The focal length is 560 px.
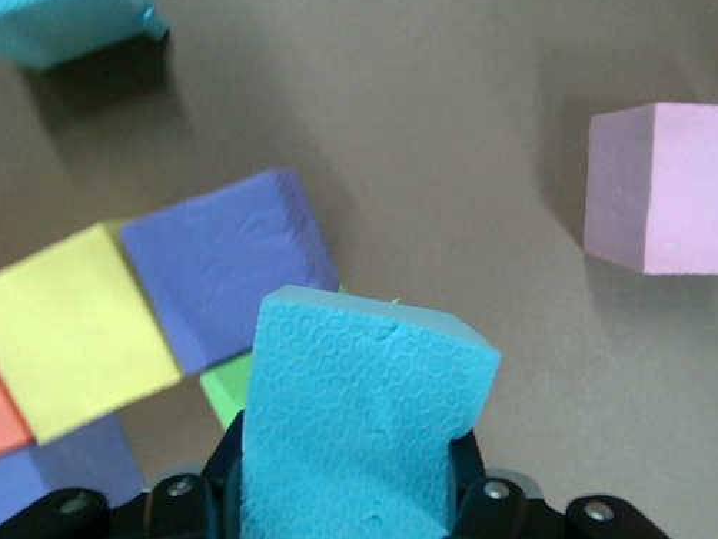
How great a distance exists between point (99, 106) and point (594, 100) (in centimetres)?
22.4

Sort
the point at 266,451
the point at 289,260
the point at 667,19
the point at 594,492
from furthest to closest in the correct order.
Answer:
1. the point at 594,492
2. the point at 667,19
3. the point at 289,260
4. the point at 266,451

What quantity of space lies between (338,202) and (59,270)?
0.380ft

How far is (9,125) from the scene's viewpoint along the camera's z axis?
0.821 ft

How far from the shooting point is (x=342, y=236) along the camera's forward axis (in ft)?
0.850

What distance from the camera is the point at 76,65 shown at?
24.6 cm

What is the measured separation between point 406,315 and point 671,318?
187 millimetres

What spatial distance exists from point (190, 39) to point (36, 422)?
0.549ft

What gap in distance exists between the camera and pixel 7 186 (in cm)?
25.5

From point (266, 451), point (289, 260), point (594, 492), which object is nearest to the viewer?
point (266, 451)

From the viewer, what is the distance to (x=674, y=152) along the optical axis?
0.635 ft

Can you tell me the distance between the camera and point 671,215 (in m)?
0.197

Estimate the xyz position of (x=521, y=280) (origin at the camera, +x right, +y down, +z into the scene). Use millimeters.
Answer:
(78, 5, 263)

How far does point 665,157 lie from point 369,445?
0.488ft

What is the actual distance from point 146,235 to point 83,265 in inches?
0.99

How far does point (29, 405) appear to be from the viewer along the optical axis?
21.0 cm

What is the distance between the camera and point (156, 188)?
0.255 m

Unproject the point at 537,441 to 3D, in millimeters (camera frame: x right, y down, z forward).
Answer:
(90, 86, 276)

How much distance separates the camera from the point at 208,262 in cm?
20.0

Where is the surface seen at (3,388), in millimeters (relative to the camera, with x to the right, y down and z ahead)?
(-131, 44, 211)

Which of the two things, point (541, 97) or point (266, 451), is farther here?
point (541, 97)

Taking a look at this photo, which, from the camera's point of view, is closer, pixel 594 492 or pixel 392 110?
pixel 392 110
